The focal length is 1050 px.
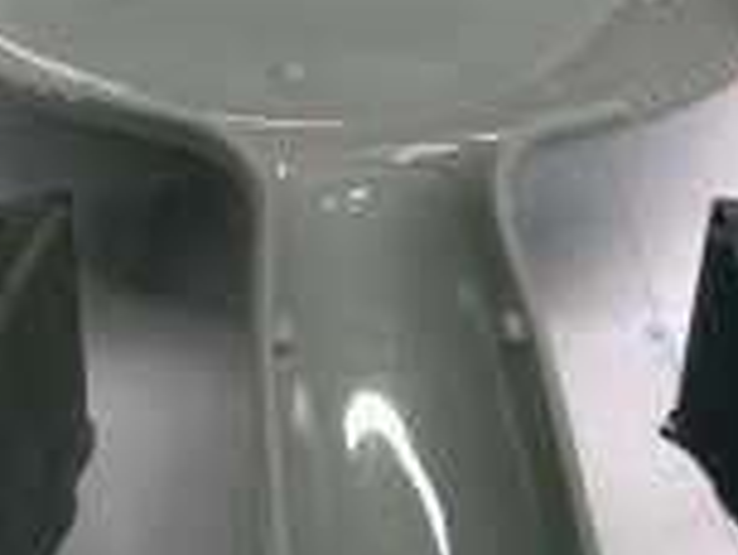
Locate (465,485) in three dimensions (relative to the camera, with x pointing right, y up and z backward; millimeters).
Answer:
(8, -18, -90)

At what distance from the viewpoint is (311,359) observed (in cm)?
9.5

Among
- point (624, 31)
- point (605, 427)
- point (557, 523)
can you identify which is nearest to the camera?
point (557, 523)

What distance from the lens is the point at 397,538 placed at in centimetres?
8.7

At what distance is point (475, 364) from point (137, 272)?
55 mm

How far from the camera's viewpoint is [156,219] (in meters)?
0.138

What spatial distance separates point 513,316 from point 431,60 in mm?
67

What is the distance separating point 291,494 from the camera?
0.285ft

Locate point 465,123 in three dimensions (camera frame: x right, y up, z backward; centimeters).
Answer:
(1.1, 1.8, -12.9)

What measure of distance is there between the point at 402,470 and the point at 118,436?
0.046 meters

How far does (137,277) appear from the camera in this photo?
0.134m

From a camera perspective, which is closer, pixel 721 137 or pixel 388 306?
pixel 388 306

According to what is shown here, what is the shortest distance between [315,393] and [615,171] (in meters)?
0.081

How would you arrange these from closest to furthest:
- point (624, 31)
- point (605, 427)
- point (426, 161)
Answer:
point (426, 161), point (605, 427), point (624, 31)

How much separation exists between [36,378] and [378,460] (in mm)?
30

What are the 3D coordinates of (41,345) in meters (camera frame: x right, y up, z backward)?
(-0.028, -0.006, -0.089)

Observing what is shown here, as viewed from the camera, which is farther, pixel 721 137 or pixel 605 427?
pixel 721 137

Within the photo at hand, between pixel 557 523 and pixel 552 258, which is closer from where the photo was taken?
pixel 557 523

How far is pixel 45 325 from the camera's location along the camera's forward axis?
0.300ft

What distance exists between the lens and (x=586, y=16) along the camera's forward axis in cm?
16.6

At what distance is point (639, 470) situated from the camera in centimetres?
13.5

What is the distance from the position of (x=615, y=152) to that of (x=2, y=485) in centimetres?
11.0

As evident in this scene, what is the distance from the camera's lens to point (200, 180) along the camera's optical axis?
0.139 m
